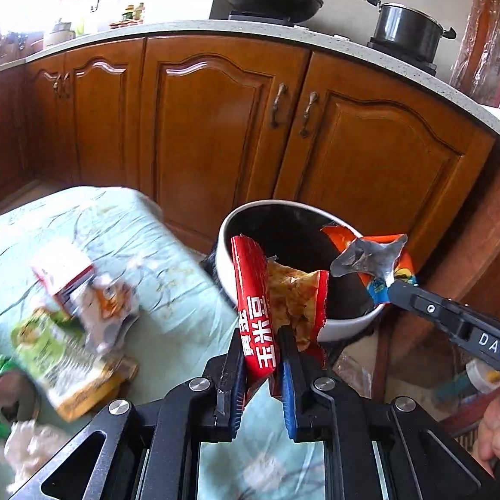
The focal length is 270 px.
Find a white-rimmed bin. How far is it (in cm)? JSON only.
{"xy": [342, 326], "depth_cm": 21.8}
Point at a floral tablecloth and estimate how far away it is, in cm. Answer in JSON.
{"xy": [170, 264], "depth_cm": 26.5}
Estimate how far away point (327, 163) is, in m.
0.57
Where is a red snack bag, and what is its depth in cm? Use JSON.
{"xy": [258, 303], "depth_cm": 10.0}
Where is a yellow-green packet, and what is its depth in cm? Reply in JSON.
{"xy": [58, 359], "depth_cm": 15.0}
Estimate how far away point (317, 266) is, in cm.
39.3
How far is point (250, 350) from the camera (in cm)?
9.4
